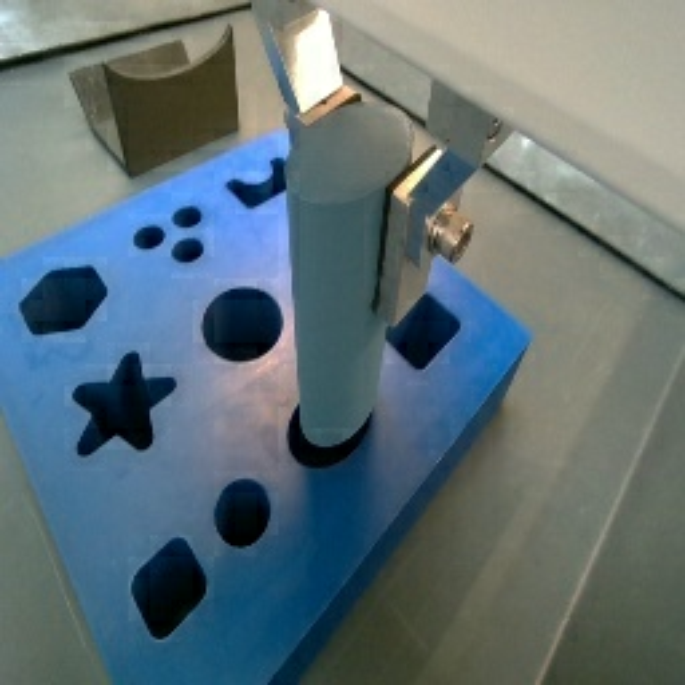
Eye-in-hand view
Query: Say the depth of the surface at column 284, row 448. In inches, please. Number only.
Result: 7.5
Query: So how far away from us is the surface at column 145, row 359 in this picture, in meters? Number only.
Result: 0.210
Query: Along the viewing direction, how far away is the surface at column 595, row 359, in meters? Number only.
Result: 0.306
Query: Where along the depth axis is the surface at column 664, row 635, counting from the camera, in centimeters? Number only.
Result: 20.8
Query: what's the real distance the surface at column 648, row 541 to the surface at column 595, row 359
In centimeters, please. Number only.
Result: 10.7
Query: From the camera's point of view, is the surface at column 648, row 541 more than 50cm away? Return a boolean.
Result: False
